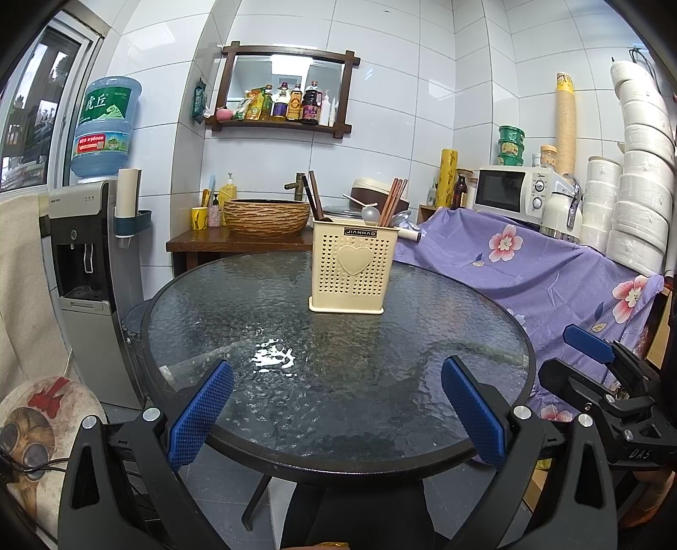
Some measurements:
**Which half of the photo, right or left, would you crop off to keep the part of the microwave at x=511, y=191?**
Left

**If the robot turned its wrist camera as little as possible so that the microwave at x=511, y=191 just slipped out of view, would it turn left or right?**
Left

